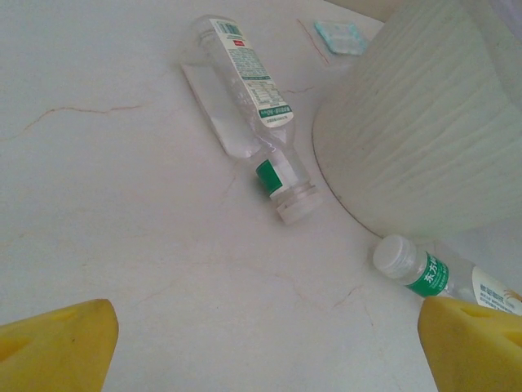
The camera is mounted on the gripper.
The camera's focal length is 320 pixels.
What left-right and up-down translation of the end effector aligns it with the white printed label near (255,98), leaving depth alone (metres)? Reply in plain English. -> For a straight-on approach to the white printed label near (255,98), shift the end effector 0.009 meters to the left and 0.028 meters up.
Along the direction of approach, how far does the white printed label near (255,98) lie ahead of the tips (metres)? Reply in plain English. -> Along where the gripper points, the separation between its tips and the white printed label near (255,98) is 0.216 meters.
